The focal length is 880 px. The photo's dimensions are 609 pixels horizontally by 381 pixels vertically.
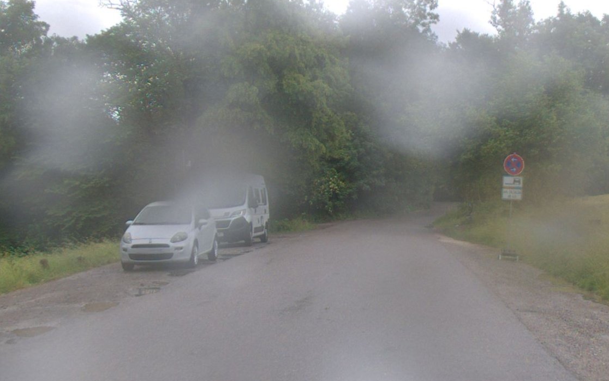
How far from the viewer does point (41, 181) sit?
53280mm

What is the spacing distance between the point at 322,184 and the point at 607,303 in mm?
50345

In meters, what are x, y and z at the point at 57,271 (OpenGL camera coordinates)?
(-5.41, -1.69, -19.78)

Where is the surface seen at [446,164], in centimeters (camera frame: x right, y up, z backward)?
(635, 111, -3903)

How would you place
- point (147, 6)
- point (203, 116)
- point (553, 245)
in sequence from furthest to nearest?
point (147, 6) → point (203, 116) → point (553, 245)

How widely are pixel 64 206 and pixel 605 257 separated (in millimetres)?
37321

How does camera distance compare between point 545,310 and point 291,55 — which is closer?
point 545,310

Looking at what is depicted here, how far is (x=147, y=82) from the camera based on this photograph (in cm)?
4752

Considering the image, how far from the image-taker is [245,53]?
46.8 m

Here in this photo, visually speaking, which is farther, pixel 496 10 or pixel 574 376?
pixel 496 10

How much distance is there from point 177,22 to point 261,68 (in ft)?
27.3

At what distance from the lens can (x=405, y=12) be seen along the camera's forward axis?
240 feet

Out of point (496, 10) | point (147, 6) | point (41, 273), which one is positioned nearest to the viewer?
point (41, 273)

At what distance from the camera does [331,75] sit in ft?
161

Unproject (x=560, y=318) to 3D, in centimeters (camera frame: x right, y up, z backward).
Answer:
(341, -163, -1156)

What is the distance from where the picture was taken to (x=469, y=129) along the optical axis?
3860cm

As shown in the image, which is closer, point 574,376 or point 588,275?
point 574,376

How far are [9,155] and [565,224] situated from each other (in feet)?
120

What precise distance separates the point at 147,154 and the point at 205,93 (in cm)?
548

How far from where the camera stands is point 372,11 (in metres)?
68.3

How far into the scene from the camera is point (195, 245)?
20.1 metres

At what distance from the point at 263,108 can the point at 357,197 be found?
77.3 feet

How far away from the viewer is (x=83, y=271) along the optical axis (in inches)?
793
